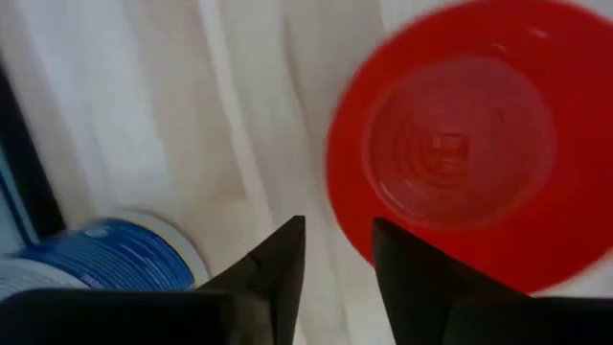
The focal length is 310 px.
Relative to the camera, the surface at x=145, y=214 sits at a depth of 20 cm.
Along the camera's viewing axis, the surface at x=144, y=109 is 19 cm out.
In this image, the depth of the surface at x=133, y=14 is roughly 18 cm.
